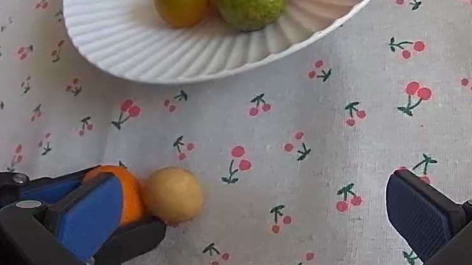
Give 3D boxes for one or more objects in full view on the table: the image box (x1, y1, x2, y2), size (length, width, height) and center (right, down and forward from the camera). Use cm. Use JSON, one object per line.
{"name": "light brown ball", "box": [142, 167, 204, 225], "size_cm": [2.3, 2.2, 2.0], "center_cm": [-2.7, 3.0, 21.4]}

